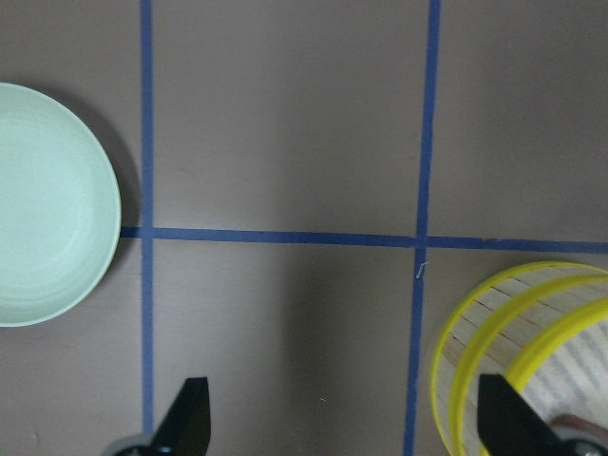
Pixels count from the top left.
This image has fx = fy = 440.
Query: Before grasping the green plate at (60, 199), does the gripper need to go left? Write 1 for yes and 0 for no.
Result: 1
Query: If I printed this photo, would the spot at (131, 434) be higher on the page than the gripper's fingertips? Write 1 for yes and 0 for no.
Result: 0.
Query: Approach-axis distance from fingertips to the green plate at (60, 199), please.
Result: The green plate at (60, 199): 23.1 cm.
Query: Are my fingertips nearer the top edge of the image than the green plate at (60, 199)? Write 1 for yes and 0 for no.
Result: 0.
